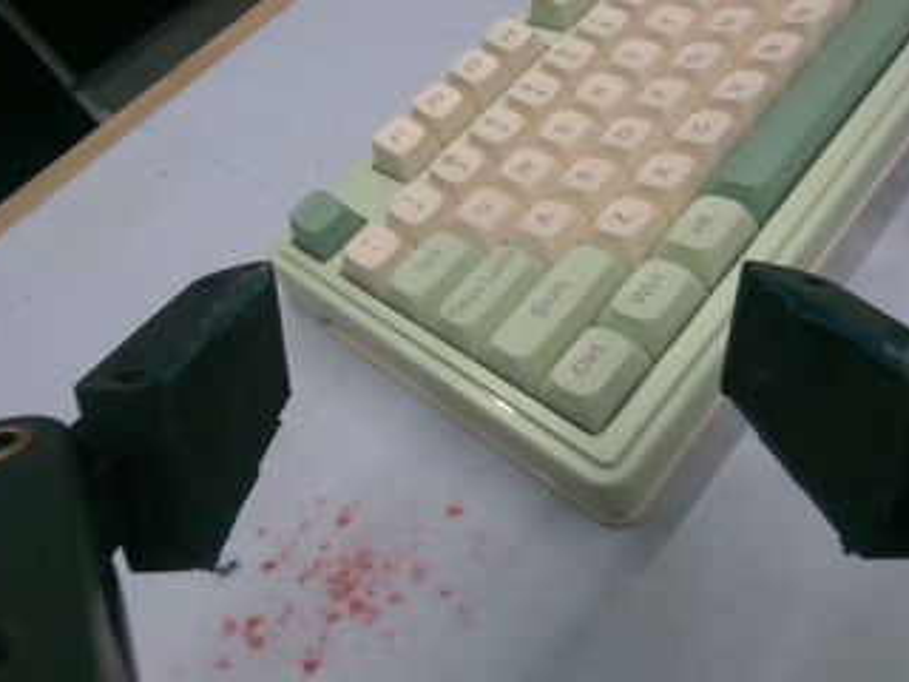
**Could you tell me the width of the Ctrl key at 592,379 (cm)?**
2.2 centimetres.

**Can you tell me whether the keyboard or the Ctrl key at 592,379 is closer to the camera?**
The Ctrl key.

